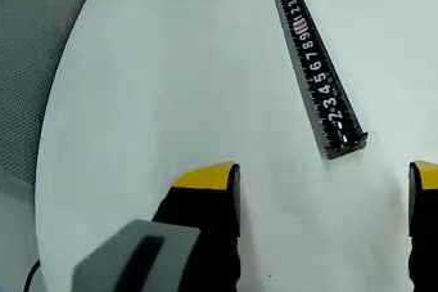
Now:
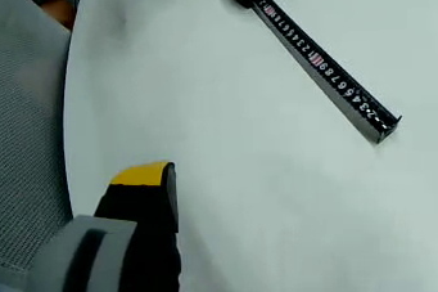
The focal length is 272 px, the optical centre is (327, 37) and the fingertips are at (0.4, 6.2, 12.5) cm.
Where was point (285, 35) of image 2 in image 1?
out of view
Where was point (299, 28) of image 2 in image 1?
out of view
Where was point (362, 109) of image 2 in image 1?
[326, 106]
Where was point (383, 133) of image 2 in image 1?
[339, 148]
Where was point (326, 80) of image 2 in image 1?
[300, 54]
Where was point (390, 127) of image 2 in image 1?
[352, 142]
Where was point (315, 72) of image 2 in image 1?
[292, 41]
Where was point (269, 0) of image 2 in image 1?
out of view
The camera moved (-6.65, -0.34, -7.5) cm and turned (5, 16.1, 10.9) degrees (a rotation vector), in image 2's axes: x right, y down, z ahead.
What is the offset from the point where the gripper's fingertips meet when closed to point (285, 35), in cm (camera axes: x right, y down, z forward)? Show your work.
Match in image 1: out of view, so can't triangulate
Depth by eye ≈ 29.8 cm
Right of the camera = (x - centre x) · depth / focal length = (285 - 327) · 29.8 / 272 = -4.6 cm
Down from the camera = (y - centre y) · depth / focal length = (35 - 37) · 29.8 / 272 = -0.2 cm
From the fingertips = (right, down, depth) - fingertips = (-4.6, -0.2, 29.8) - (0.4, 6.2, 12.5) = (-5.0, -6.4, 17.3) cm
Would the fingertips close on that exact spot? no
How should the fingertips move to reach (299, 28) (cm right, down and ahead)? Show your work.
Match in image 1: out of view, so can't triangulate
Depth by eye ≈ 29.6 cm
Right of the camera = (x - centre x) · depth / focal length = (299 - 327) · 29.6 / 272 = -3.0 cm
Down from the camera = (y - centre y) · depth / focal length = (28 - 37) · 29.6 / 272 = -1.0 cm
From the fingertips = (right, down, depth) - fingertips = (-3.0, -1.0, 29.6) - (0.4, 6.2, 12.5) = (-3.4, -7.2, 17.1) cm
Would the fingertips close on that exact spot? no
